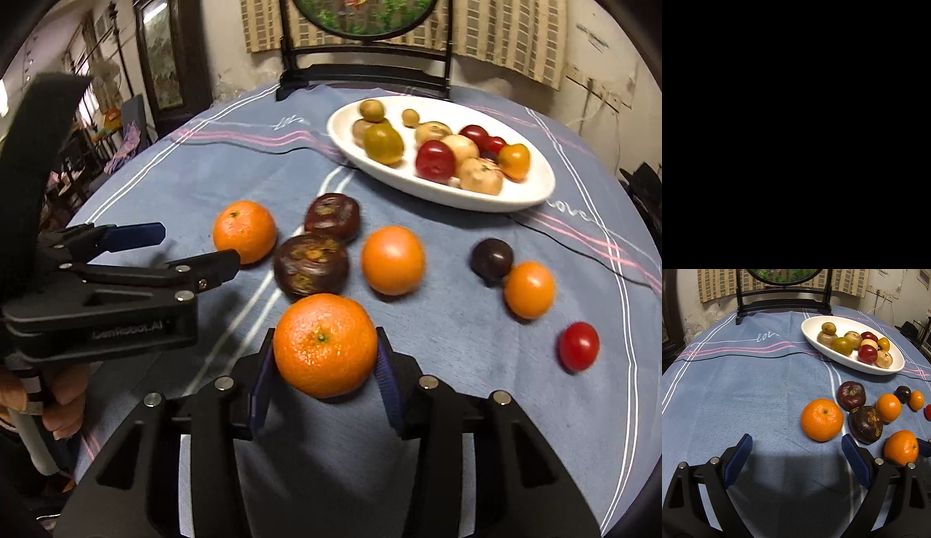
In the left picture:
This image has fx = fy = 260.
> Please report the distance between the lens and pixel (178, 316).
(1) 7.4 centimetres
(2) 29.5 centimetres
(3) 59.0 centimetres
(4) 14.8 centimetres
(1)
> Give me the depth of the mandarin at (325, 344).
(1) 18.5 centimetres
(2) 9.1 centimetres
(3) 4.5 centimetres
(2)
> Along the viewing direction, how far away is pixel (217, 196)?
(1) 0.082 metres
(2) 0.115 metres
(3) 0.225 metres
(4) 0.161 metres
(3)
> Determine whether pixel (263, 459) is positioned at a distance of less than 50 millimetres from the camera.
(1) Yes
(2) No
(2)
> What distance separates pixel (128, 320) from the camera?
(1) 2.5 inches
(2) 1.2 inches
(1)
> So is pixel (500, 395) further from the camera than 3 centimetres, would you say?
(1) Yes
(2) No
(1)
